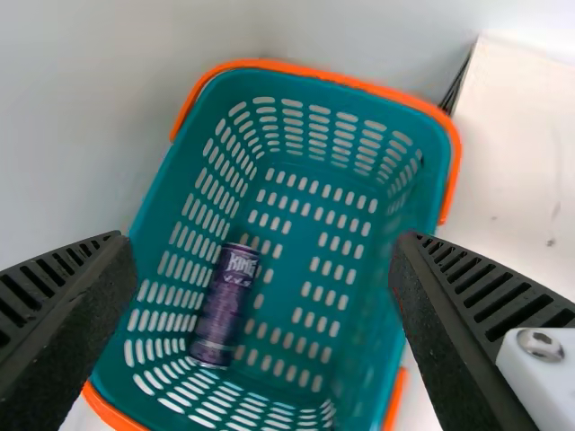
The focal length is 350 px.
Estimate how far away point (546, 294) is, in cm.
7.7
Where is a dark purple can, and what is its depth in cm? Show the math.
Location: (220, 323)
Edge pixels: (207, 366), (244, 245)
Apparent size = √((244 − 207)² + (366 − 245)²) = 127 px
Actual size ≈ 15.3 cm
Distance from the camera = focal length × actual size ÷ apparent size = 350 × 15.3 ÷ 127 = 42.2 cm
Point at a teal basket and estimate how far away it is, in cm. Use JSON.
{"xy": [310, 171], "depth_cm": 54.1}
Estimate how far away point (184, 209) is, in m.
0.38
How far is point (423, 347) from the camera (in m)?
0.09
